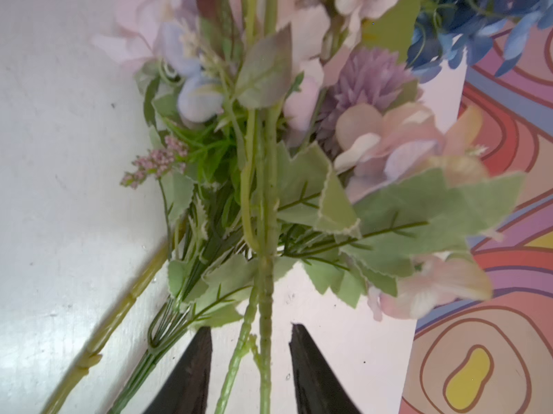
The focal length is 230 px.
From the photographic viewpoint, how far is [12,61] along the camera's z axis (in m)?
0.088

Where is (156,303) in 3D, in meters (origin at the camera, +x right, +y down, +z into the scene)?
(-0.075, 0.056, 0.137)

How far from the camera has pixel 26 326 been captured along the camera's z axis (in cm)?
10.2

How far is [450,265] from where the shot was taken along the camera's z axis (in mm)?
100

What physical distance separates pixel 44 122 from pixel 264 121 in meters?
0.103

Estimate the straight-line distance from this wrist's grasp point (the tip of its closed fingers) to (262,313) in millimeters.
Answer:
10

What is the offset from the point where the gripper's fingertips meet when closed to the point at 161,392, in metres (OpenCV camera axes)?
(-0.020, -0.002, -0.032)

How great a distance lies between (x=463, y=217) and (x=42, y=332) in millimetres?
195

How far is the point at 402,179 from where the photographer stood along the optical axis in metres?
0.093

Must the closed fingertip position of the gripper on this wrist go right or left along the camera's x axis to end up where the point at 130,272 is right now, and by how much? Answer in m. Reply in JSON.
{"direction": "left", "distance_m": 0.073}

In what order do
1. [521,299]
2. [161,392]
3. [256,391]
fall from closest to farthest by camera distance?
[161,392], [256,391], [521,299]

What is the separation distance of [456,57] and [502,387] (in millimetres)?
351

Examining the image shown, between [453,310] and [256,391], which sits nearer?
[256,391]

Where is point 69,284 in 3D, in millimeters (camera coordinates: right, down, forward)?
(-108, 38, 110)

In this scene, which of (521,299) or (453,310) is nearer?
(521,299)

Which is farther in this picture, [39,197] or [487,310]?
[487,310]

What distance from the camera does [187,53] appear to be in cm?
7.7

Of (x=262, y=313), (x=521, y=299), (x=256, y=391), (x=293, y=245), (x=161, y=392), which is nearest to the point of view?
(x=161, y=392)

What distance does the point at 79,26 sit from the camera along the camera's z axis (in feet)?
0.323

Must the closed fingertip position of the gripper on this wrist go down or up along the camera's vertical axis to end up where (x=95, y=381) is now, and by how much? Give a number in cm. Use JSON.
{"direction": "down", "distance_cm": 4.5}

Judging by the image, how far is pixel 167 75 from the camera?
0.092 m

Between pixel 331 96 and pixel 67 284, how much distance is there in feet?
0.523

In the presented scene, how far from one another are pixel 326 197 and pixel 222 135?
0.163 feet

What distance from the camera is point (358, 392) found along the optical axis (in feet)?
0.896

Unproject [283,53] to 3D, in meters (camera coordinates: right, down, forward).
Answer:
(0.002, -0.048, 0.078)

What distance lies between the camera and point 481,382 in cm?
32.1

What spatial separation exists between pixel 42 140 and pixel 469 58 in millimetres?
298
